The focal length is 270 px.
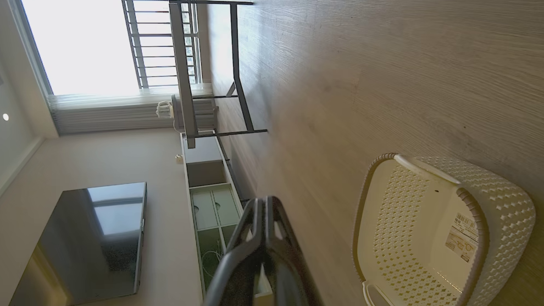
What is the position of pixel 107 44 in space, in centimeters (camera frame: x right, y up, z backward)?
(-202.2, 133.2, -326.3)

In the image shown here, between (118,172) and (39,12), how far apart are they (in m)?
2.146

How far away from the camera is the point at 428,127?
1.872ft

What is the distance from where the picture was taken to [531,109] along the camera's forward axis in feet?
1.296

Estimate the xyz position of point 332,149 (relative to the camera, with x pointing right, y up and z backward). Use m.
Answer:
(0.207, 0.011, -0.944)

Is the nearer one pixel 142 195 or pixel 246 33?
pixel 246 33

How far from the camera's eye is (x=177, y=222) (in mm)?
2045

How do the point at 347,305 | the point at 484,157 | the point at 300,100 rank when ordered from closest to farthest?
1. the point at 484,157
2. the point at 347,305
3. the point at 300,100

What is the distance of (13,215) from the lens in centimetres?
199.7

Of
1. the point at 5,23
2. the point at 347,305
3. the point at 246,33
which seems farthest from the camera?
the point at 5,23

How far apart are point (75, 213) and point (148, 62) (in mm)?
2259

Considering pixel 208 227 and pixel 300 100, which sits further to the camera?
pixel 208 227

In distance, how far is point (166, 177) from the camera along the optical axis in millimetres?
2505

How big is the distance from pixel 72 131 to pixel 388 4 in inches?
142.49

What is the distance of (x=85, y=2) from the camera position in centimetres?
303.2

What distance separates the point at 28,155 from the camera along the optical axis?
2.653 metres

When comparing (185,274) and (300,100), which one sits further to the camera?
(185,274)

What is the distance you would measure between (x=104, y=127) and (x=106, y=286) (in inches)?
90.10

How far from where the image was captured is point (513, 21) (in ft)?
1.328

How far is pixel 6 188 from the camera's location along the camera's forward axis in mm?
2246

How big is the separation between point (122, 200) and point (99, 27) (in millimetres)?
2333

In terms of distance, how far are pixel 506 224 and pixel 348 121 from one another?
528 millimetres

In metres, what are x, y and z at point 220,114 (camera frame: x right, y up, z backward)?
(-0.579, 0.426, -3.015)
